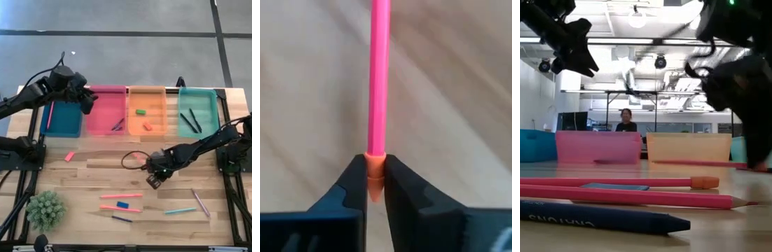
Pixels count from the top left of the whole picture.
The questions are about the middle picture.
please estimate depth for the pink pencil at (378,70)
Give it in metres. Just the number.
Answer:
0.090
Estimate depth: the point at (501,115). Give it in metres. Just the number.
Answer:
0.109
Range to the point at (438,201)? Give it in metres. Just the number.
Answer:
0.067
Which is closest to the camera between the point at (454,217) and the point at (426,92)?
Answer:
point at (454,217)
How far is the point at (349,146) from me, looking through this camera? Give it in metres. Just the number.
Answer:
0.122
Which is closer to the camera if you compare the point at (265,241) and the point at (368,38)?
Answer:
point at (265,241)
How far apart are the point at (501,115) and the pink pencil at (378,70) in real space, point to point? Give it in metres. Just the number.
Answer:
0.060
